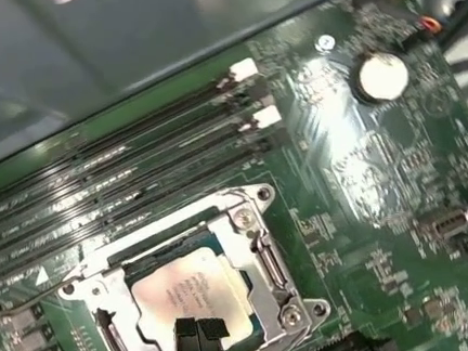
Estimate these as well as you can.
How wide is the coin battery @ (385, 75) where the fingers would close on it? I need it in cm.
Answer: 2.3 centimeters.
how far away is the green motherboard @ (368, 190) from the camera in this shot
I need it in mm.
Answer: 185 millimeters.
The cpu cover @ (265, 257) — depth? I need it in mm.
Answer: 180 millimeters.
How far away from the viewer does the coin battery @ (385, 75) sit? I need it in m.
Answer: 0.178 meters.
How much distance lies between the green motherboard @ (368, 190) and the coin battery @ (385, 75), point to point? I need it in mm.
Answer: 49 millimeters.
